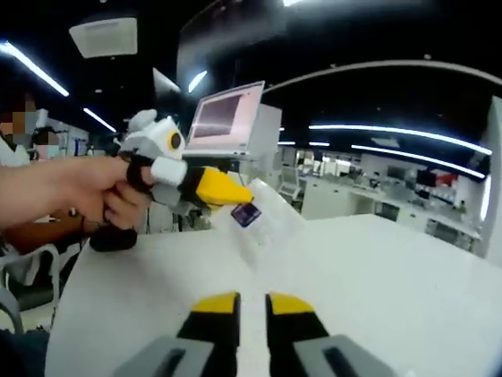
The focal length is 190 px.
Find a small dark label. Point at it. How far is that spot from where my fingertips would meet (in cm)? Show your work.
Where the fingertips would meet: at (266, 289), depth ≈ 12.8 cm
Small dark label: at (247, 214), depth ≈ 16.4 cm
Ahead = object depth - fingertip depth = 16.4 - 12.8 = 3.6 cm
Right of the fingertips ≈ -1.4 cm
Down from the fingertips ≈ -5.4 cm
Straight-line distance = sqrt(ahead^2 + right^2 + down^2) = sqrt(3.6^2 + (-1.4)^2 + (-5.4)^2) = 6.6 cm
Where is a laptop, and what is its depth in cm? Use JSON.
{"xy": [227, 116], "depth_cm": 57.1}
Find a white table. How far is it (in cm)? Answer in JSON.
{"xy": [395, 287], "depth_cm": 24.6}
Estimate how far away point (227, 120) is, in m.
0.569
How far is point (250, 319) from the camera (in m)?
0.189
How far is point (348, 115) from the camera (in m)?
3.694
